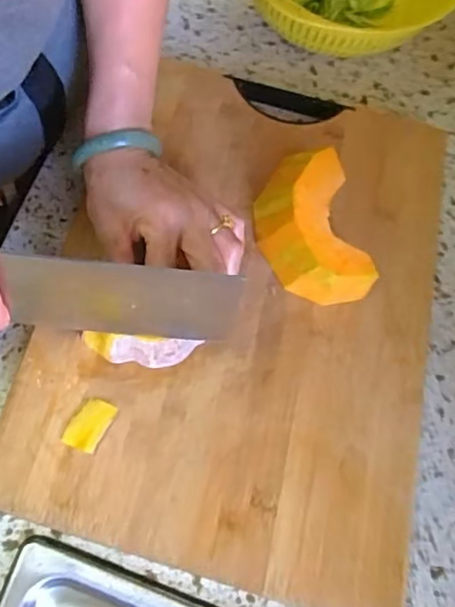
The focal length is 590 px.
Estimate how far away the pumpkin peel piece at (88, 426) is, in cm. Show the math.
Edge pixels: (104, 400), (73, 450)
Actual size: about 4.2 cm
Size in pixels = sqrt((104 - 73)^2 + (450 - 400)^2) = 59 px
Distance from the camera = focal length * actual size / size in pixels = 590 * 4.2 / 59 = 42.0 cm
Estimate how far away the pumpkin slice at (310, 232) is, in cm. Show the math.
Edge pixels: (289, 155), (339, 305)
Actual size: about 12.2 cm
Size in pixels = sqrt((339 - 289)^2 + (305 - 155)^2) = 158 px
Distance from the camera = focal length * actual size / size in pixels = 590 * 12.2 / 158 = 45.6 cm
